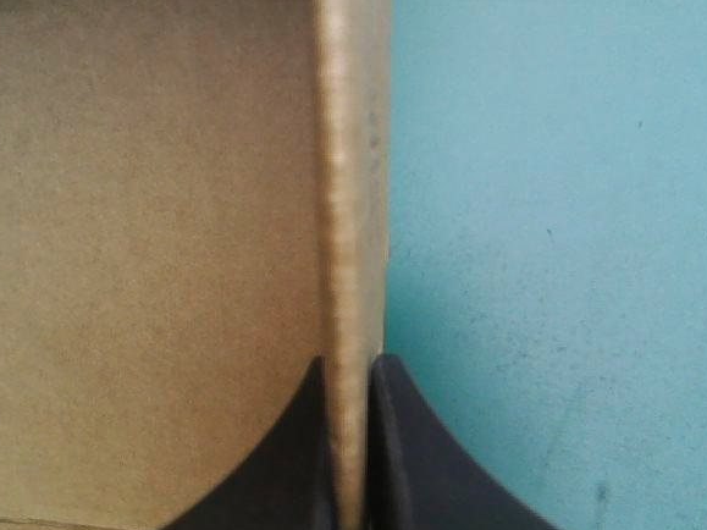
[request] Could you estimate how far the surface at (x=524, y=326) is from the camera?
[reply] around 14.1 in
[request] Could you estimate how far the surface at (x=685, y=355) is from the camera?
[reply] around 13.3 in
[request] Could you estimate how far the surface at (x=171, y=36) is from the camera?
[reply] around 6.2 in
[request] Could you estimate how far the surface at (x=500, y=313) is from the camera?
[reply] around 14.2 in
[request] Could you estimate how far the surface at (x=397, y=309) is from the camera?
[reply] around 14.7 in
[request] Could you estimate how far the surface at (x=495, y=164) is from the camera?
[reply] around 15.1 in
